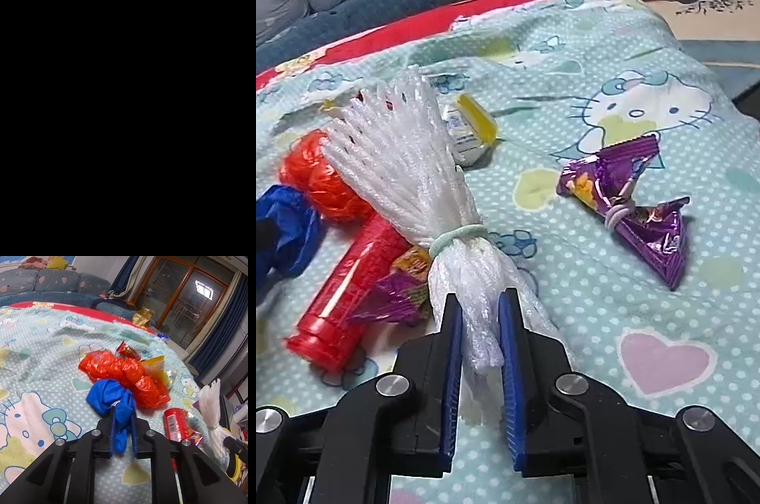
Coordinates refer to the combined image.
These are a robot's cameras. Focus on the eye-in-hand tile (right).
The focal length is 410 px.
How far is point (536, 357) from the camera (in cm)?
9.0
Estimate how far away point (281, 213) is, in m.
0.249
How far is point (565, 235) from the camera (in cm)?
20.0
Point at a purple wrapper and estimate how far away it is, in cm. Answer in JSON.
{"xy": [654, 240], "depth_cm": 16.9}
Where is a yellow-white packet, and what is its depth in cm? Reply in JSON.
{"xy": [471, 128], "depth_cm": 26.4}
